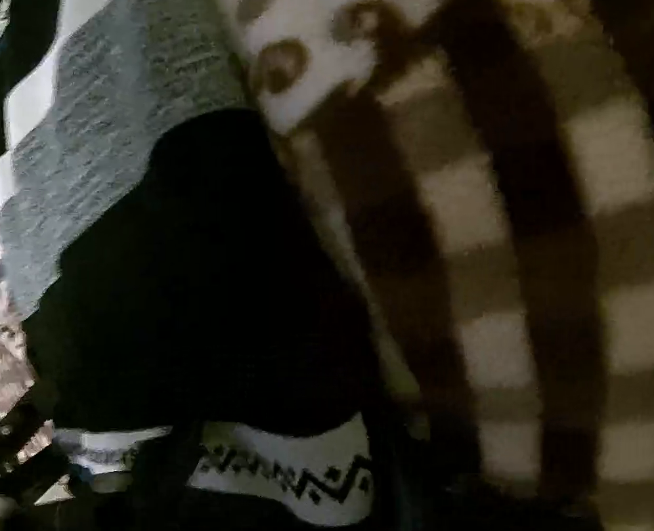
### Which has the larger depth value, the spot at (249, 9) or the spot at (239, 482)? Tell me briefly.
The spot at (239, 482) is more distant.

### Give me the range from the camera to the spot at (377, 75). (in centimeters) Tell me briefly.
It's roughly 6.6 cm from the lens.

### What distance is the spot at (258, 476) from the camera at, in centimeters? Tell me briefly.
9.6 cm.

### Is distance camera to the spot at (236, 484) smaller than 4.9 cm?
No.

